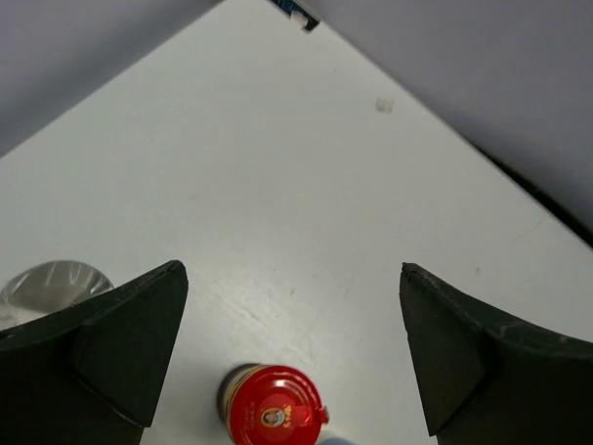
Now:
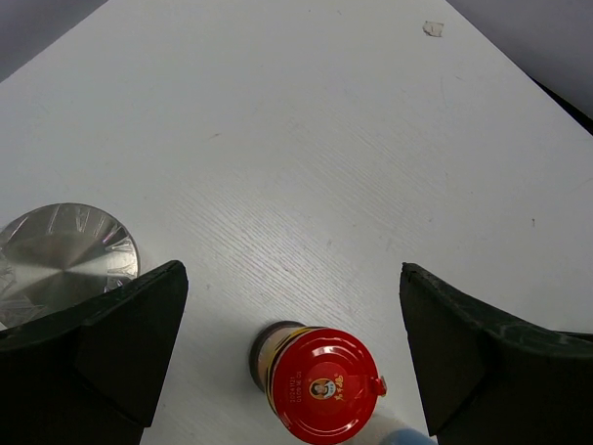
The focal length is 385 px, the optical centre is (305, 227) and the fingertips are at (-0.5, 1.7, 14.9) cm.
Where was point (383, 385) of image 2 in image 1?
[326, 414]
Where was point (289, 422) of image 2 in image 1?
out of view
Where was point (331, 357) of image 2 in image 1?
[281, 390]
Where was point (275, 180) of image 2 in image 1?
[245, 236]
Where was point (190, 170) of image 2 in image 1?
[168, 228]
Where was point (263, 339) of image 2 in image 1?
[229, 379]
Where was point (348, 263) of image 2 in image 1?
[309, 310]
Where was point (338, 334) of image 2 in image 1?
[288, 370]
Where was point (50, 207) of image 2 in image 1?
[48, 264]
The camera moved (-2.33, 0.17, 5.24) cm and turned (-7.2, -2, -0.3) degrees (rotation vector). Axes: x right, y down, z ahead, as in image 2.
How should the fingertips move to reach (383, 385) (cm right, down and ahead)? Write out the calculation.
Same point in image 1: (326, 414)
Lens distortion: small
Corrected for the turn = (326, 414) rotated by (7.2, 2, 0.3) degrees = (337, 358)
Parallax in x = 337 - 383 = -46 px
Pixels from centre = 337 - 305 = 32 px
Depth = (focal length * move right - pixels from centre * move ahead) / parallax = (385 * (-2.33) - 32 * 5.24) / (-46) = (-897.05 - 167.68) / (-46) = -1064.73 / (-46) = 23.1 cm
Right of the camera = (x - centre x) * depth / focal length = (383 - 305) * 23.1 / 385 = 4.7 cm
Down from the camera = (y - centre y) * depth / focal length = (385 - 227) * 23.1 / 385 = 9.5 cm
From the fingertips = (right, down, depth) - fingertips = (4.7, 9.5, 23.1) - (-0.5, 1.7, 14.9) = (5.2, 7.8, 8.2) cm
Would the fingertips close on that exact spot? no
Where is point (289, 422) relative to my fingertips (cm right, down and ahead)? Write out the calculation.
Same point in image 1: out of view, so can't triangulate
Estimated depth ~ 21.6 cm
Right of the camera = (x - centre x) * depth / focal length = (289 - 305) * 21.6 / 385 = -0.9 cm
Down from the camera = (y - centre y) * depth / focal length = (422 - 227) * 21.6 / 385 = 10.9 cm
From the fingertips = (right, down, depth) - fingertips = (-0.9, 10.9, 21.6) - (-0.5, 1.7, 14.9) = (-0.4, 9.2, 6.7) cm
Would the fingertips close on that exact spot? no
